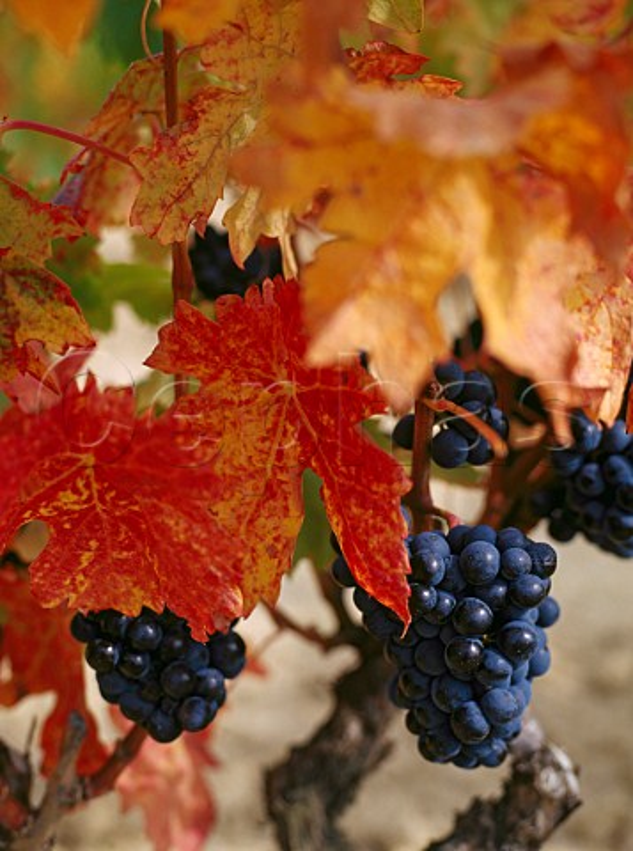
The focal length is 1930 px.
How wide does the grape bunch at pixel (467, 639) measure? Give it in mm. 82 millimeters
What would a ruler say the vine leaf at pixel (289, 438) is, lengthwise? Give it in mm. 171 millimeters
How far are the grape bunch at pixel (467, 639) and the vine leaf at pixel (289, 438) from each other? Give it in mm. 119 millimeters
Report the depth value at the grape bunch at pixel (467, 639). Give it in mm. 855 millimeters
